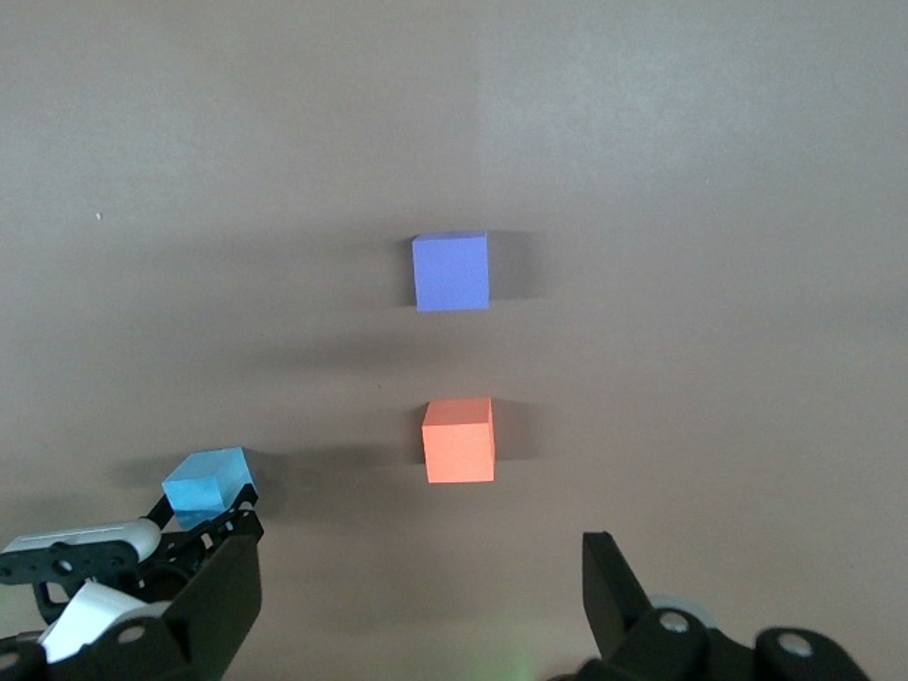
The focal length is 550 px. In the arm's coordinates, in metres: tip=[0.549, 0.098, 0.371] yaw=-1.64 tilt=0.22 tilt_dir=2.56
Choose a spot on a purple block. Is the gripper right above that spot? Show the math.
Purple block: pixel (450, 271)
Going straight down, the gripper lands at: (480, 302)
Gap right in the image ≈ -0.026 m
Gap up in the image ≈ 0.025 m
Image right, in the arm's axes = (cos(yaw), sin(yaw)) = (cos(-1.64), sin(-1.64)) = (-0.069, -0.998)
Image up, in the arm's axes = (-sin(yaw), cos(yaw)) = (0.998, -0.069)
Move = gap right × image right + gap up × image up = -0.026 × (-0.069, -0.998) + 0.025 × (0.998, -0.069) = (0.027, 0.024) m
New position = tip + move = (0.549, 0.098) + (0.027, 0.024) = (0.576, 0.122) m
Distance to move = √(0.027² + 0.024²) = 0.036 m
Lined up (within 0.02 m)? 0.036 ≥ 0.02, so no
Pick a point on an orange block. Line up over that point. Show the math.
Orange block: pixel (457, 441)
Going straight down, the gripper lands at: (480, 302)
Gap right in the image ≈ -0.021 m
Gap up in the image ≈ -0.133 m
Image right, in the arm's axes = (cos(yaw), sin(yaw)) = (cos(-1.64), sin(-1.64)) = (-0.069, -0.998)
Image up, in the arm's axes = (-sin(yaw), cos(yaw)) = (0.998, -0.069)
Move = gap right × image right + gap up × image up = -0.021 × (-0.069, -0.998) + (-0.133) × (0.998, -0.069) = (-0.131, 0.030) m
New position = tip + move = (0.549, 0.098) + (-0.131, 0.030) = (0.418, 0.128) m
Distance to move = √((-0.131)² + 0.030²) = 0.134 m
Already lined up (within 0.02 m)? 0.134 ≥ 0.02, so no
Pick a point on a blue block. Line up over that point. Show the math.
Blue block: pixel (206, 484)
Going straight down, the gripper lands at: (480, 302)
Gap right in the image ≈ -0.267 m
Gap up in the image ≈ -0.184 m
Image right, in the arm's axes = (cos(yaw), sin(yaw)) = (cos(-1.64), sin(-1.64)) = (-0.069, -0.998)
Image up, in the arm's axes = (-sin(yaw), cos(yaw)) = (0.998, -0.069)
Move = gap right × image right + gap up × image up = -0.267 × (-0.069, -0.998) + (-0.184) × (0.998, -0.069) = (-0.165, 0.279) m
New position = tip + move = (0.549, 0.098) + (-0.165, 0.279) = (0.384, 0.377) m
Distance to move = √((-0.165)² + 0.279²) = 0.324 m
Already lined up (within 0.02 m)? 0.324 ≥ 0.02, so no
